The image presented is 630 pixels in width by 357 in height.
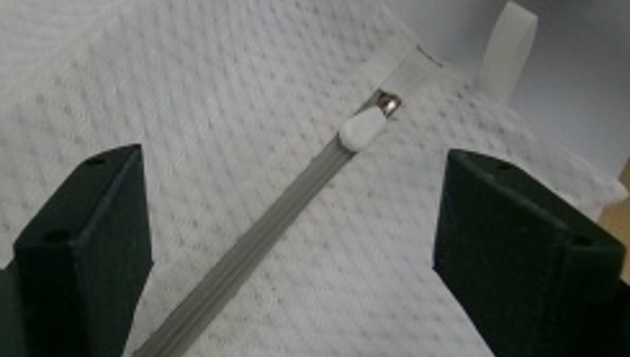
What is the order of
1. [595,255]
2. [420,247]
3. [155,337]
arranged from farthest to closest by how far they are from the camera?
[420,247], [155,337], [595,255]

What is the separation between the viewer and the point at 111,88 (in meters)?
0.166

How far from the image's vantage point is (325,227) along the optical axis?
0.176m

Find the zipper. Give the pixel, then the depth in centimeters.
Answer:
[227,281], 15.8 centimeters

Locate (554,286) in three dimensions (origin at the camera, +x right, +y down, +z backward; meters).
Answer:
(0.034, 0.016, -0.083)

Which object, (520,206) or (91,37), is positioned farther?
(91,37)

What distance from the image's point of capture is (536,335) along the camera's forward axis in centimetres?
8.6

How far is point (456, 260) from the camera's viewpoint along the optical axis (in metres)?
0.111

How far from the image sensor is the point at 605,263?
81 mm

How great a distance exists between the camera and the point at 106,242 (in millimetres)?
83

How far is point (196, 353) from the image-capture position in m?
0.146

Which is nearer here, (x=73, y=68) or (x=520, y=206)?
(x=520, y=206)

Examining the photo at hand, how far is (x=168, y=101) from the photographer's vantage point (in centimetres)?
17.3

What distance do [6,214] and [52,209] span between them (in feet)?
0.254

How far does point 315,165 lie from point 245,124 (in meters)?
0.026

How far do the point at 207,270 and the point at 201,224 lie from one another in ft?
0.047

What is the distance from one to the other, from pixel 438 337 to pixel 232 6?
0.128 m

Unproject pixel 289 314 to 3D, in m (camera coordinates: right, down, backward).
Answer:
(-0.008, 0.040, -0.161)
